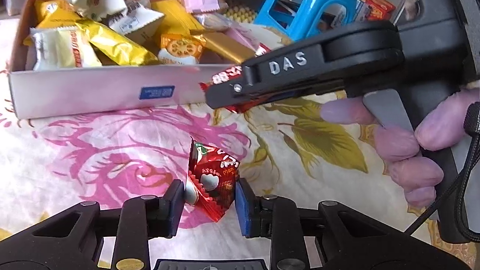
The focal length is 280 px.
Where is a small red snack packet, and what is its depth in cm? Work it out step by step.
Pixel: (212, 175)
Opposite edges: (206, 213), (216, 147)
Apparent size = √((216 − 206)² + (213 − 147)²) = 67 px
Actual size ≈ 3.5 cm
Depth = focal length × actual size ÷ apparent size = 280 × 3.5 ÷ 67 = 14.6 cm
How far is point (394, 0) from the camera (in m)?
1.527
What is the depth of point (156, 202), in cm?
10.5
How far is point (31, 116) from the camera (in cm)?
19.0
